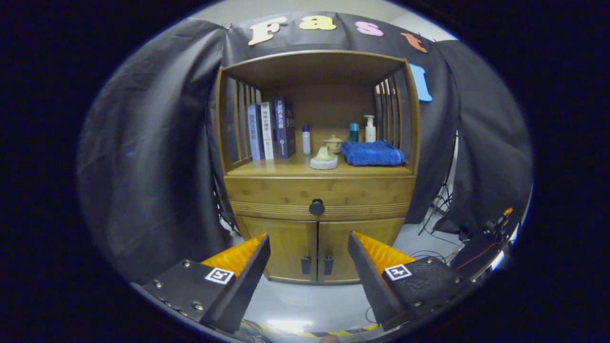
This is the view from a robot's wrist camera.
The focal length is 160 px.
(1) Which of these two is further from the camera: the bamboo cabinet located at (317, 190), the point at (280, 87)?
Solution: the point at (280, 87)
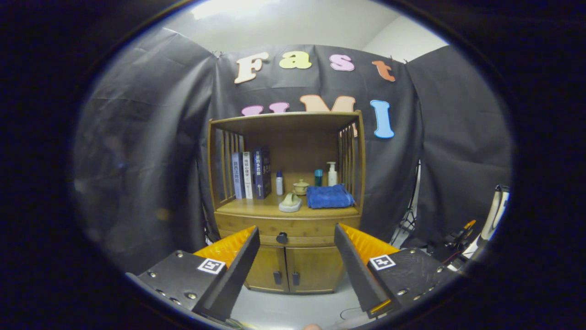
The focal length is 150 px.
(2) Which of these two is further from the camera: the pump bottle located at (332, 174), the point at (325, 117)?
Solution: the pump bottle located at (332, 174)
